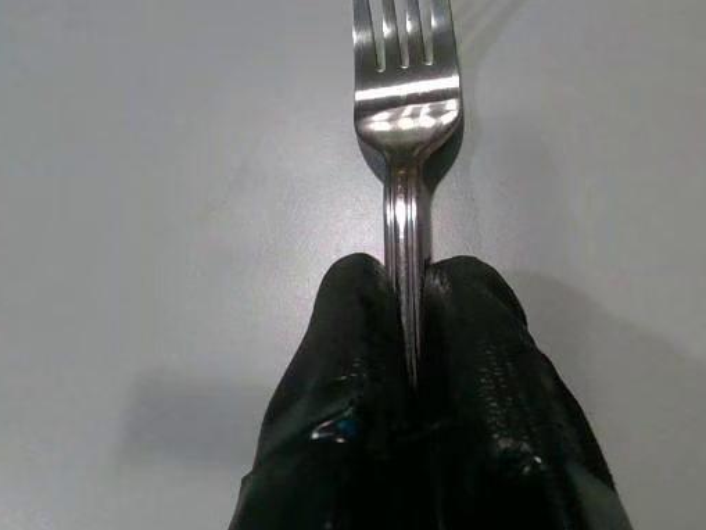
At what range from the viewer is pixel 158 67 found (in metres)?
0.143

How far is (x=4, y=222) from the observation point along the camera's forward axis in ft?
0.452

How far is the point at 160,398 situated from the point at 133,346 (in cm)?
1.3

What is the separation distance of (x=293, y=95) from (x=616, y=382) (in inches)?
3.61

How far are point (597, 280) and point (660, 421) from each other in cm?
2.6

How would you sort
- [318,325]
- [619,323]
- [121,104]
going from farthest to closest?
1. [121,104]
2. [619,323]
3. [318,325]

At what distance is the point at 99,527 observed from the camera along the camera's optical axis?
0.355 feet

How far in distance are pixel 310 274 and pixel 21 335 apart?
6.7cm

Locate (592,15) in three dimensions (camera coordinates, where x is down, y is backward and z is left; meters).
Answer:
(-0.056, -0.123, -0.054)

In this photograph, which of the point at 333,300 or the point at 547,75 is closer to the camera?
the point at 333,300

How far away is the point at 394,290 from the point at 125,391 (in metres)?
0.063

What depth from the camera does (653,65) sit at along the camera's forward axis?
11.8 cm

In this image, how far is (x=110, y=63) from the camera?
146 mm

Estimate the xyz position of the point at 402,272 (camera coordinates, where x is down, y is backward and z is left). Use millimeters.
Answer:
(1, -101, -9)

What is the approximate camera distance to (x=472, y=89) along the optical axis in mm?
123

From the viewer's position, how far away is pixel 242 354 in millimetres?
116

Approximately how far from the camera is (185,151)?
0.435 feet

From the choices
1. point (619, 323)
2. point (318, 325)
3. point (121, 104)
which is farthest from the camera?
point (121, 104)

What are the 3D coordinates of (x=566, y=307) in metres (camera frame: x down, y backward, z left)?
(0.008, -0.106, -0.041)

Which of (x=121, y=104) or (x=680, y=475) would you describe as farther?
(x=121, y=104)

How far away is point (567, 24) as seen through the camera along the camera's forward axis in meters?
0.123

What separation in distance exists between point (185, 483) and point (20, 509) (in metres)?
0.033

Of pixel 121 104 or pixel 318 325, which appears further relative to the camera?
pixel 121 104
